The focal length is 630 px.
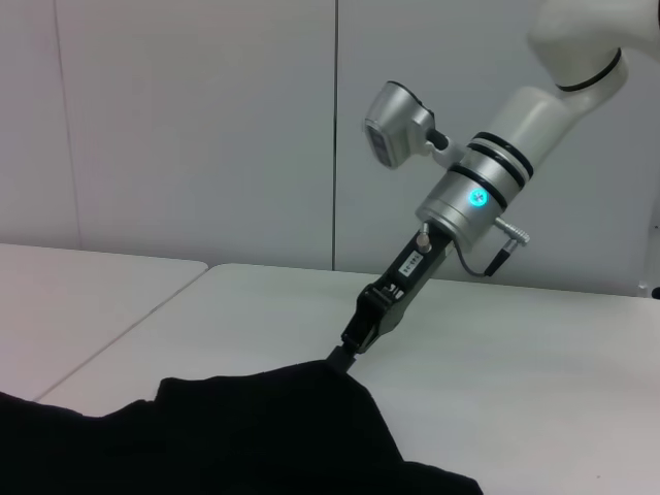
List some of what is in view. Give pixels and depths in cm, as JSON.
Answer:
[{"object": "blue light", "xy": [475, 197], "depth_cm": 48.1}]

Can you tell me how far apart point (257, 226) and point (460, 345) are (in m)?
0.347

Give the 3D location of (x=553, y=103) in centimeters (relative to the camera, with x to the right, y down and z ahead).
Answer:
(17.7, -11.3, 48.6)

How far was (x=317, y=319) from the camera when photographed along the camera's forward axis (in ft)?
2.231

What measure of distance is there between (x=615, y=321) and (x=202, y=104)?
55.3 centimetres

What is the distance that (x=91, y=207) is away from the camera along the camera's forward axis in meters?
0.888

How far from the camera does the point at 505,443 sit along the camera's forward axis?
46.4cm

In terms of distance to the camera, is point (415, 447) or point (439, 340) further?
point (439, 340)

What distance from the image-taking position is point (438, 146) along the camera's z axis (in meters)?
0.520

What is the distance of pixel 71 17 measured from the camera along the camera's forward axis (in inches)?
31.72

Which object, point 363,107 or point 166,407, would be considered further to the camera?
point 363,107

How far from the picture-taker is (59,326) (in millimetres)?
655

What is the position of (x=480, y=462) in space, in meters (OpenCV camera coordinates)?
(0.110, 0.148, 0.444)

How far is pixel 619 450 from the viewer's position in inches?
18.02

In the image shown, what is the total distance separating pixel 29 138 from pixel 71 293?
264mm

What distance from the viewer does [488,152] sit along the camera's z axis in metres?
0.487

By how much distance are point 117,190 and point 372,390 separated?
511mm

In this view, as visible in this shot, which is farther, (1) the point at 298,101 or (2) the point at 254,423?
(1) the point at 298,101
